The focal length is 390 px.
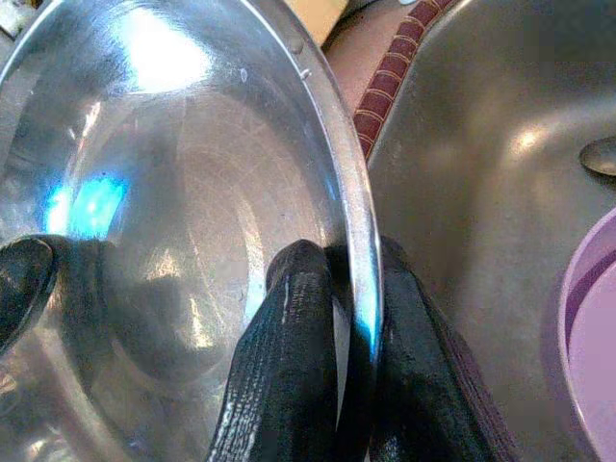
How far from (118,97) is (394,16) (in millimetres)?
225

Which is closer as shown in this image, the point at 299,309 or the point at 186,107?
the point at 299,309

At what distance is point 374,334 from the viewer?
67 millimetres

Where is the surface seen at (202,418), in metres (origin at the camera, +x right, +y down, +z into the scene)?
(-0.034, 0.062, 0.125)

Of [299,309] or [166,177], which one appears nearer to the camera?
[299,309]

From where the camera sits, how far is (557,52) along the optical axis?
26.8 centimetres

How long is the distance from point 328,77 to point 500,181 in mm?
273

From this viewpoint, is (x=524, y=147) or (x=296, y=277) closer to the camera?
(x=296, y=277)

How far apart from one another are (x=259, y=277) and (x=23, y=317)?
0.10 meters

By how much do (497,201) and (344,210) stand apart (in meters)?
0.27

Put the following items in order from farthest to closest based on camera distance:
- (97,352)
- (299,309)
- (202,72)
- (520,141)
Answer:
(520,141) → (97,352) → (202,72) → (299,309)

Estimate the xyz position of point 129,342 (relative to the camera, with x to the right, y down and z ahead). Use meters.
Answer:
(-0.067, 0.043, 0.144)

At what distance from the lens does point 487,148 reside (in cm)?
30.2

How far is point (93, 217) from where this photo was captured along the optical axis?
0.514 ft

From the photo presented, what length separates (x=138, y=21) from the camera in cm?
12.3

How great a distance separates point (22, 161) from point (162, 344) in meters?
0.09

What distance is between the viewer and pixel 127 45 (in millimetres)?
132

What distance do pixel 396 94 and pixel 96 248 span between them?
0.19m

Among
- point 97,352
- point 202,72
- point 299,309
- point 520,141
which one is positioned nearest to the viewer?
point 299,309

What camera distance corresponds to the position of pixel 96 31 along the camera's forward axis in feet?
0.42

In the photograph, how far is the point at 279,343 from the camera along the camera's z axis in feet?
0.20

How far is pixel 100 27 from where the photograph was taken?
0.418 ft

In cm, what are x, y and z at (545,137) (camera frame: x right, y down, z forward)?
(18.5, -6.9, 30.0)
